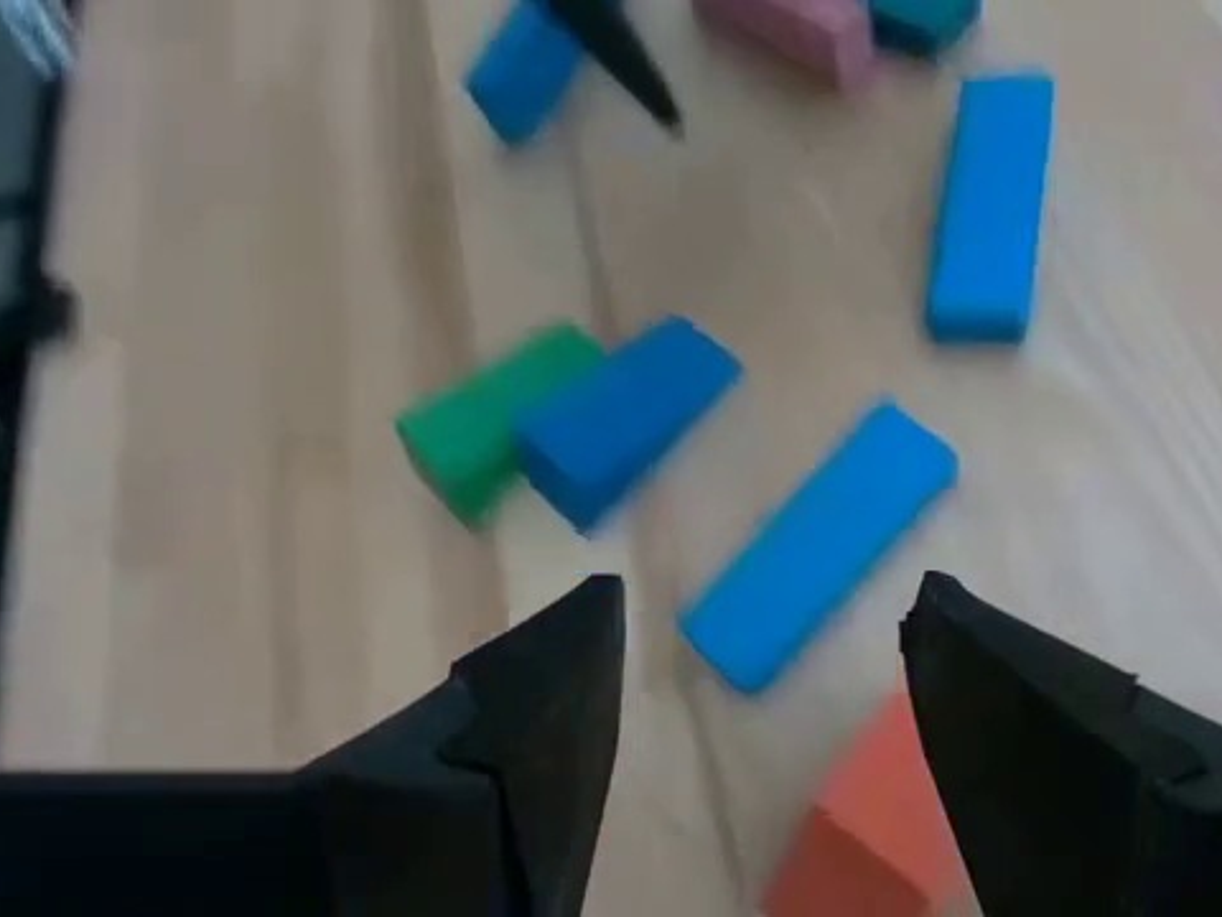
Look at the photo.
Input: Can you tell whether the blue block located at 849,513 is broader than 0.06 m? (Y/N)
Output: N.
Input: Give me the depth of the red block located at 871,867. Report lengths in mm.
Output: 159 mm.
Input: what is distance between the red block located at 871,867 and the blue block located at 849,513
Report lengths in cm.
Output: 7.6 cm.
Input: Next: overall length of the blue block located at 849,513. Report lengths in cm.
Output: 7.5 cm.
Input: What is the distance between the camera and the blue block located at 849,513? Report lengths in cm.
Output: 19.6 cm.
